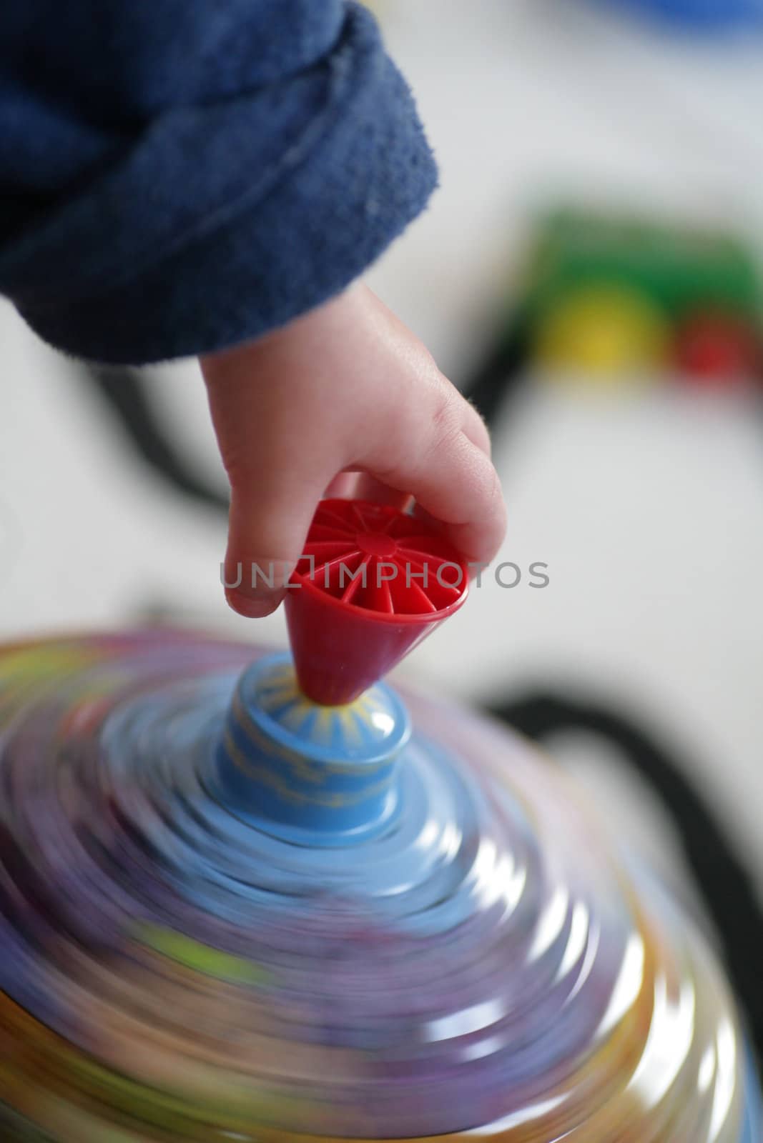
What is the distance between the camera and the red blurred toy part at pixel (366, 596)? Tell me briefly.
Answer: About 33.4 centimeters from the camera.
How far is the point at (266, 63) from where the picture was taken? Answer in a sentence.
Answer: I'd say 29.2 centimeters.
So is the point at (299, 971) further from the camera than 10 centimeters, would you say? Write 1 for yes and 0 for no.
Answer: 1
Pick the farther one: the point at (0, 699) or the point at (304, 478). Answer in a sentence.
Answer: It would be the point at (0, 699).
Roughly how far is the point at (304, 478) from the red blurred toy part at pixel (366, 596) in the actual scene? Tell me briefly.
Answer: 2.8 centimeters
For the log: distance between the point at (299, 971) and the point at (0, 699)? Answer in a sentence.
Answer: That's roughly 8.7 centimeters.
